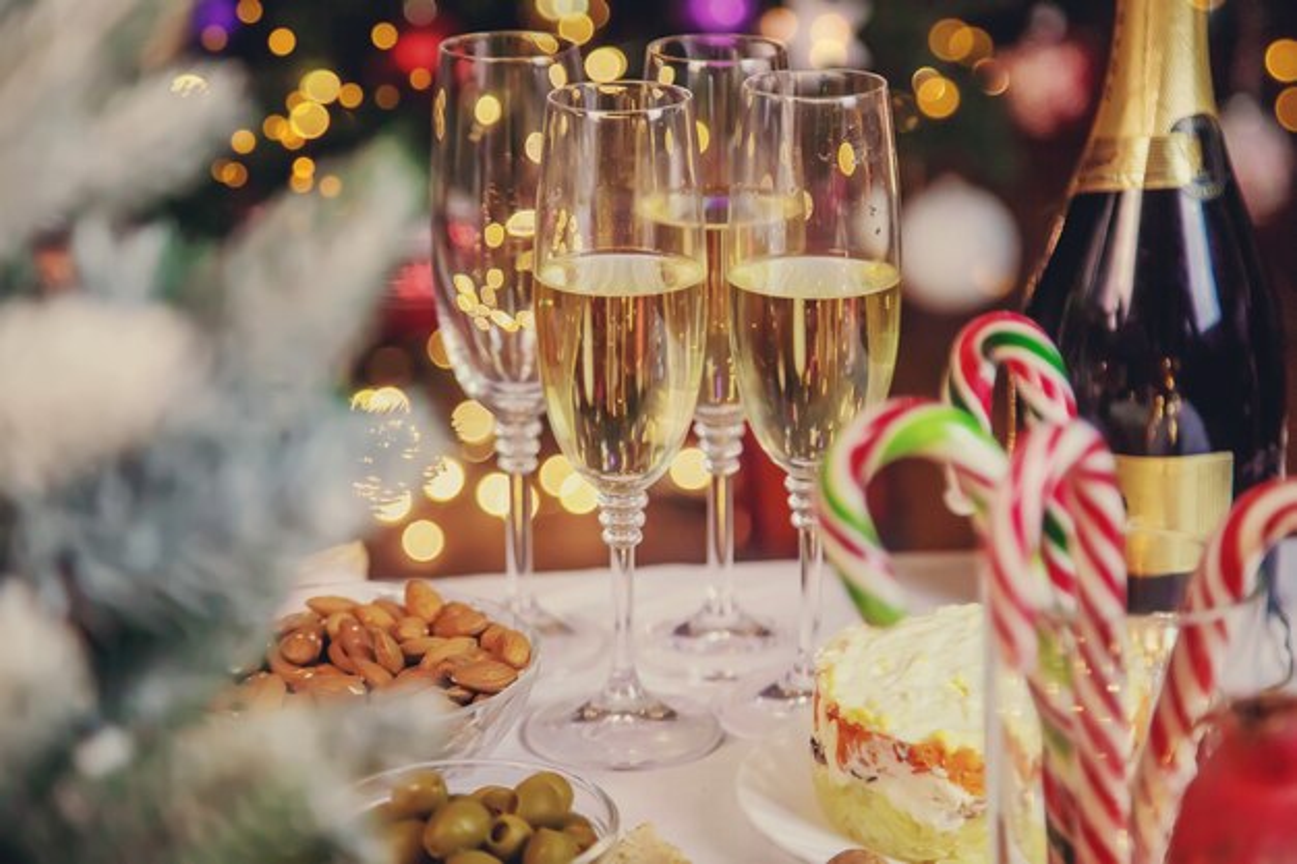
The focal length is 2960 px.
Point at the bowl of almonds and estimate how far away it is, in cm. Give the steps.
Location: (400, 659)
Edge pixels: (268, 647), (533, 672)
Size in the image = sqrt((533 - 268)**2 + (672 - 647)**2) = 266 px
True size ~ 8.5 cm
Depth = focal length * true size / size in the image = 2960 * 8.5 / 266 = 94.6 cm
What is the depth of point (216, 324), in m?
0.592
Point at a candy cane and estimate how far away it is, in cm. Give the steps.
Location: (1041, 407)
Edge pixels: (999, 311), (1065, 854)
Size in the image = sqrt((1065 - 999)**2 + (854 - 311)**2) = 547 px
True size ~ 14.6 cm
Depth = focal length * true size / size in the image = 2960 * 14.6 / 547 = 79.0 cm
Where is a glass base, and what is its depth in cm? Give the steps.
Location: (622, 732)
Edge pixels: (523, 734), (719, 732)
Size in the image = sqrt((719 - 523)**2 + (734 - 732)**2) = 196 px
True size ~ 6.6 cm
Depth = focal length * true size / size in the image = 2960 * 6.6 / 196 = 99.7 cm
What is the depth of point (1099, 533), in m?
0.717
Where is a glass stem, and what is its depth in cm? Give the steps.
Location: (809, 577)
Edge pixels: (804, 469), (806, 693)
Size in the image = sqrt((806 - 804)**2 + (693 - 469)**2) = 224 px
True size ~ 7.7 cm
Depth = focal length * true size / size in the image = 2960 * 7.7 / 224 = 101.8 cm
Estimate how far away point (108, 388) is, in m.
0.567
